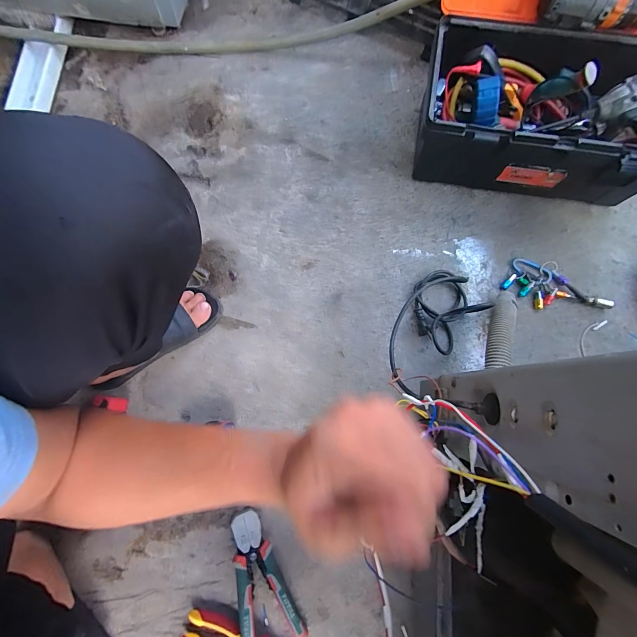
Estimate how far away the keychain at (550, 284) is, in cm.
60.2
